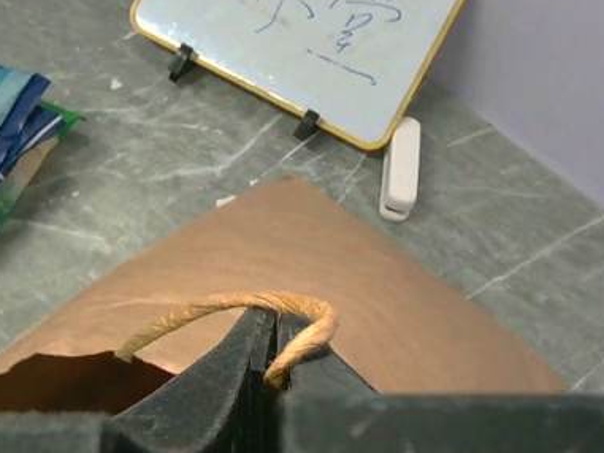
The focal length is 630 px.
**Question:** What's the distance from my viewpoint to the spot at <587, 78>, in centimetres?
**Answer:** 58 cm or so.

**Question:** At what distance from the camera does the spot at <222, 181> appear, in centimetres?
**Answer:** 60 cm from the camera.

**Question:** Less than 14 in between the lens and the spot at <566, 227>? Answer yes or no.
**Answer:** No.

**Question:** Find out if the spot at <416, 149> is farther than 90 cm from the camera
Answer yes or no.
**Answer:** No.

